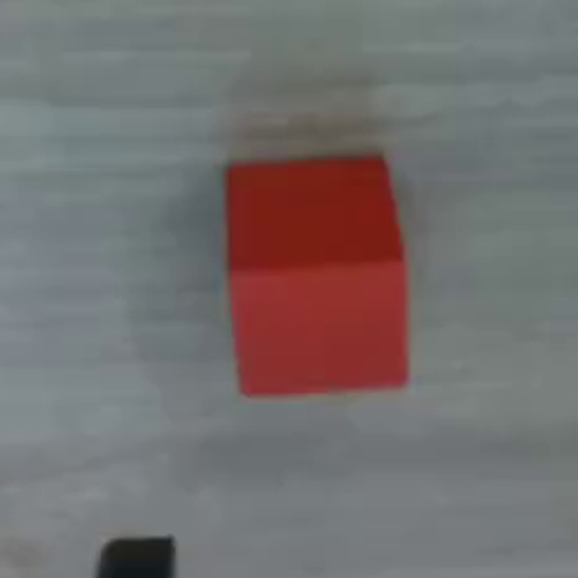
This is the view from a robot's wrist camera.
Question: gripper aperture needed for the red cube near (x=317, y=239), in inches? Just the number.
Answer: 1.0

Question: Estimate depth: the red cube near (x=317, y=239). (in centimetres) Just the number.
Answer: 20.7

